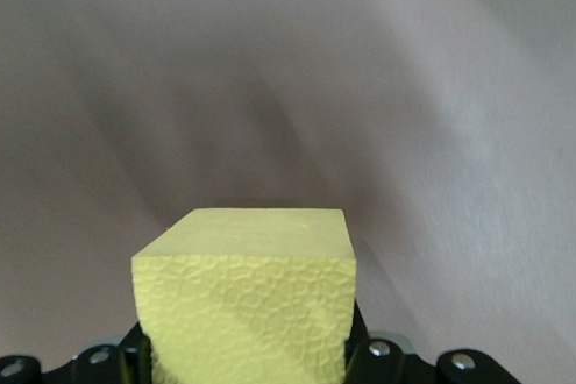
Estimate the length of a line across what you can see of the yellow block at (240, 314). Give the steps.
Physical size ~ 5.8 cm
Opposite edges: (137, 314), (351, 314)
Size in pixels = 351 - 137 = 214 px
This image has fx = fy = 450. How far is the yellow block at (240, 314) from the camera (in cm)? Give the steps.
Distance = focal length * physical size / size in pixels = 450 * 5.8 / 214 = 12.2 cm
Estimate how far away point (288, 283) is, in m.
0.118
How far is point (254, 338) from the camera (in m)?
0.120
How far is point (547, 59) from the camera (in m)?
0.186
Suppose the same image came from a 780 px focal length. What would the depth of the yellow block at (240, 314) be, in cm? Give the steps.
Distance = focal length * physical size / size in pixels = 780 * 5.8 / 214 = 21.1 cm
